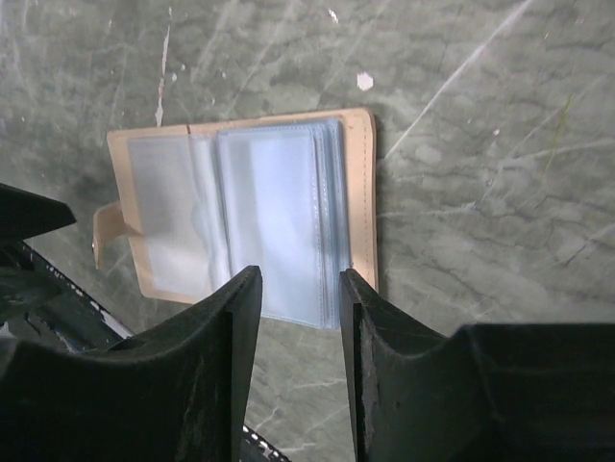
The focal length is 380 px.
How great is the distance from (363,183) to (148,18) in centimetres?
15.4

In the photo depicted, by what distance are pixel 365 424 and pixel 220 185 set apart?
141 mm

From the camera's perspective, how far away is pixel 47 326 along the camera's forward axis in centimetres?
35.2

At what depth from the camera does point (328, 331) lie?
0.645 feet

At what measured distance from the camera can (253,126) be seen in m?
0.180

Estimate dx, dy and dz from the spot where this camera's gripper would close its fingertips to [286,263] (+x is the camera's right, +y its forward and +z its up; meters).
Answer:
(-0.010, 0.033, 0.000)

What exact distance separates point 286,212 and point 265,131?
37 millimetres

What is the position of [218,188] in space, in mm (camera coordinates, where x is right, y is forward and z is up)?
(-49, 192, 20)

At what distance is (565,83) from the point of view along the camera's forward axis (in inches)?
4.84

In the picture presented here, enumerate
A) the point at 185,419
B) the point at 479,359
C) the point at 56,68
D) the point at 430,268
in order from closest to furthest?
the point at 479,359 < the point at 185,419 < the point at 430,268 < the point at 56,68

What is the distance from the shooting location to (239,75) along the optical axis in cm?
18.4

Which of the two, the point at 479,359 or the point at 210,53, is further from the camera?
the point at 210,53

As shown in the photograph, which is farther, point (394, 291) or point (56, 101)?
point (56, 101)

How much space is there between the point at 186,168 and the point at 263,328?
99mm

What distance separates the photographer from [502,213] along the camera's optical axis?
142mm

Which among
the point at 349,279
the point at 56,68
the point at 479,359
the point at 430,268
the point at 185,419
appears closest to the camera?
the point at 479,359

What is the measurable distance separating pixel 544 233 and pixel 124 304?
0.280 metres

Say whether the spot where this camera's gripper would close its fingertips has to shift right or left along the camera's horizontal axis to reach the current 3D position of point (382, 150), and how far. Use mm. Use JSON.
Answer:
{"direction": "right", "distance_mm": 32}

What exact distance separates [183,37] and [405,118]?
12.7cm

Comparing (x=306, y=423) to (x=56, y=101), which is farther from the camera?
(x=56, y=101)

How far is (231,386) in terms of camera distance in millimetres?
96

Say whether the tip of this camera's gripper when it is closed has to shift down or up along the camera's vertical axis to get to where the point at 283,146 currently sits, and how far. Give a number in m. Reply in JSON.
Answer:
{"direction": "up", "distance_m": 0.053}

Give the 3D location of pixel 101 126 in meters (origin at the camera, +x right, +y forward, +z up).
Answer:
(-0.141, 0.247, 0.067)

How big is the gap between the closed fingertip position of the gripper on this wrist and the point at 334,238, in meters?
0.025

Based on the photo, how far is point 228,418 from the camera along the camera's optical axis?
0.093m

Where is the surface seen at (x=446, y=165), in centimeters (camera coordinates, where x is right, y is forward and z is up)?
(5.1, 14.8, 2.5)

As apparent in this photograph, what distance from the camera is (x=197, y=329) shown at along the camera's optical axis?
0.083m
